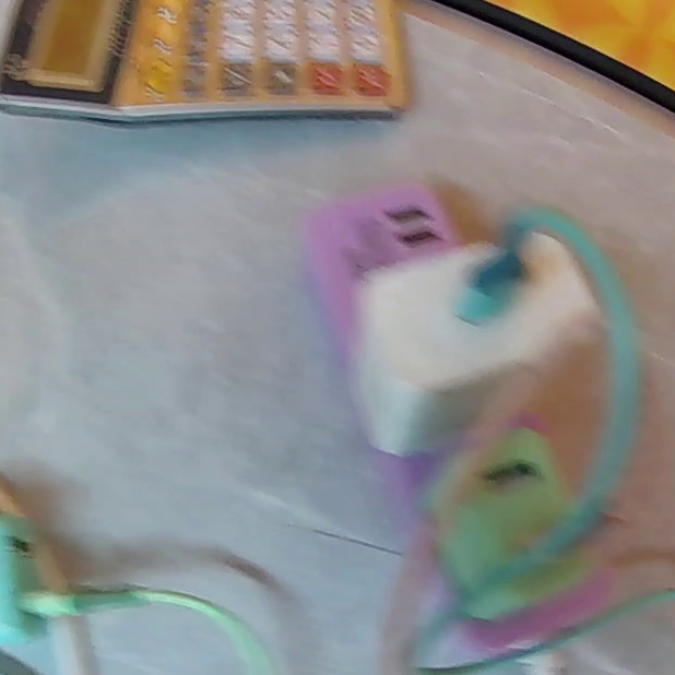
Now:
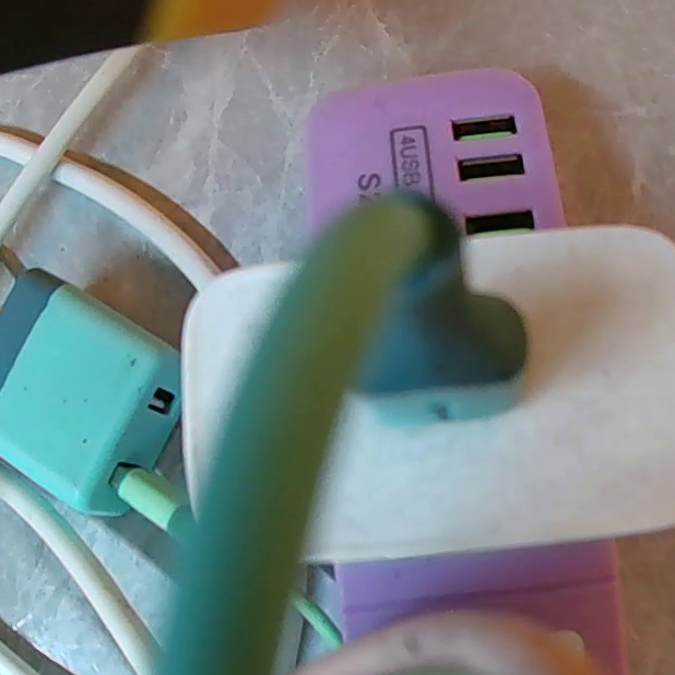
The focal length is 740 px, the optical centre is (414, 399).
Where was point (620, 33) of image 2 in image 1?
[203, 264]
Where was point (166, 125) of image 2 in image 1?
out of view
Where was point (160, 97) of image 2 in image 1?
out of view
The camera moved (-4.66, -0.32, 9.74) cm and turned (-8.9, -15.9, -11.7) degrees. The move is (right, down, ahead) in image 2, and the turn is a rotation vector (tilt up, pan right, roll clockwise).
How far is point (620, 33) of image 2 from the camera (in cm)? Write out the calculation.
Same point in image 1: (203, 264)
Lens distortion: too large to triangulate
Estimated depth ≈ 17.9 cm
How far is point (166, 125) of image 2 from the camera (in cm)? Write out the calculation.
Same point in image 1: out of view, so can't triangulate
Estimated depth ≈ 18.4 cm
